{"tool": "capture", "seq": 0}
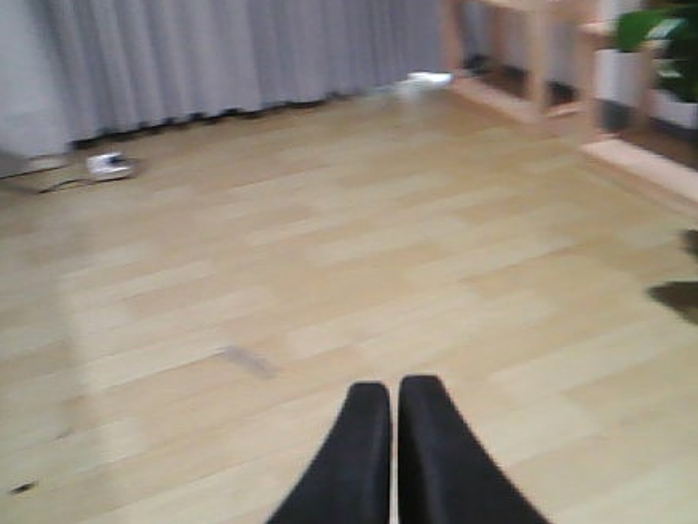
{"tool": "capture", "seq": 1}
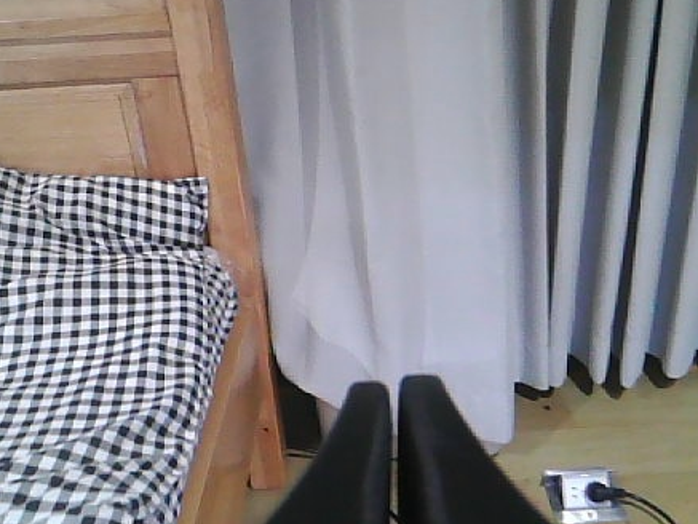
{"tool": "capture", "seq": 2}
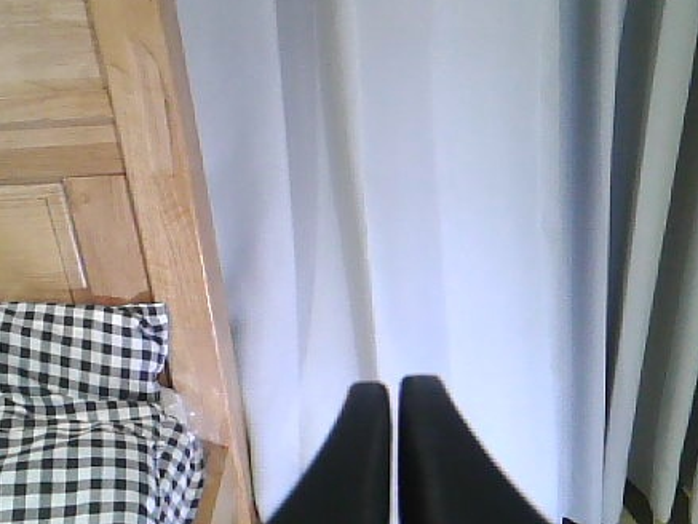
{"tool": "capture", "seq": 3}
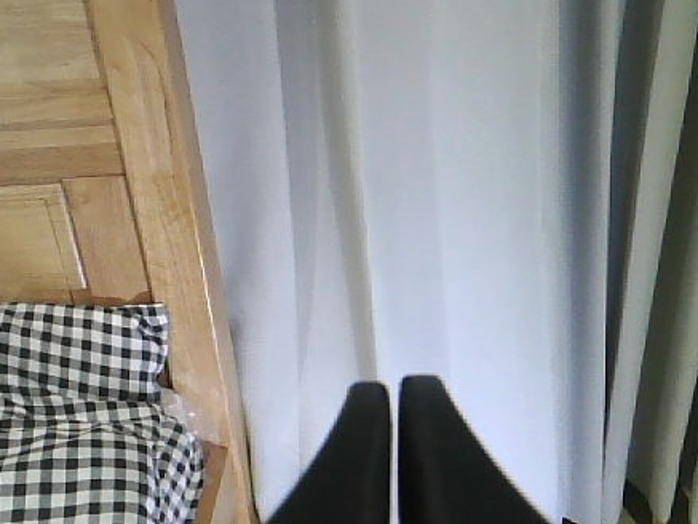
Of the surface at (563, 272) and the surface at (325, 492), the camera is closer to the surface at (325, 492).
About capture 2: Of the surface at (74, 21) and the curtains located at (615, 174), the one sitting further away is the curtains located at (615, 174).
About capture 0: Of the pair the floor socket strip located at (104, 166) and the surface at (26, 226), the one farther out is the floor socket strip located at (104, 166).
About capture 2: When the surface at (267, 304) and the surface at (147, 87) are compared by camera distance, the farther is the surface at (267, 304).
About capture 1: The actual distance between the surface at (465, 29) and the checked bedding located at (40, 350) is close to 0.71 m.
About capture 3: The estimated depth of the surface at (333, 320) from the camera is 1.04 m.
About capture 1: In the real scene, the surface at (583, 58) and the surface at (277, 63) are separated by 0.49 m, point to point.
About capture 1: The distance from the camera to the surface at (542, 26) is 1.21 m.
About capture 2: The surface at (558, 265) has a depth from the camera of 1.00 m.
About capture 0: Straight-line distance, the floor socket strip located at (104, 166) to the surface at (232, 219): 0.73 m.
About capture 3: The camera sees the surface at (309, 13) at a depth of 0.85 m.
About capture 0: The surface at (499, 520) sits 0.08 m from the camera.
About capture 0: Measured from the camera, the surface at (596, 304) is 1.72 m away.
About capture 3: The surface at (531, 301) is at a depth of 1.01 m.
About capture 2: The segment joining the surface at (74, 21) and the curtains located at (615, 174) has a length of 0.66 m.
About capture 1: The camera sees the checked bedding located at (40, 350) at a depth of 0.91 m.
